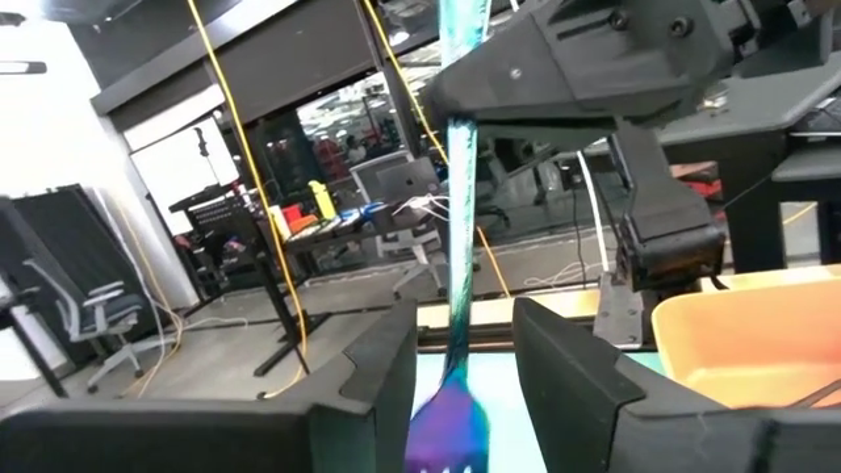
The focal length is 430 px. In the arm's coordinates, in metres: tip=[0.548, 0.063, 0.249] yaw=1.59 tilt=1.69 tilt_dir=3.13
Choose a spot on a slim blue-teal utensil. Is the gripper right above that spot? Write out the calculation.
Slim blue-teal utensil: pixel (448, 427)
Going straight down, the gripper lands at: (495, 421)
Gap right in the image: about -0.013 m
Gap up in the image: about 0.001 m
Image right, in the arm's axes = (cos(yaw), sin(yaw)) = (cos(1.59), sin(1.59)) = (-0.019, 1.000)
Image up, in the arm's axes = (-sin(yaw), cos(yaw)) = (-1.000, -0.019)
Move = gap right * image right + gap up * image up = -0.013 * (-0.019, 1.000) + 0.001 * (-1.000, -0.019) = (-0.001, -0.013) m
New position = tip + move = (0.548, 0.063) + (-0.001, -0.013) = (0.547, 0.050) m
Length of the move = sqrt((-0.001)^2 + (-0.013)^2) = 0.013 m
Lined up (within 0.02 m)? 0.013 < 0.02, so yes
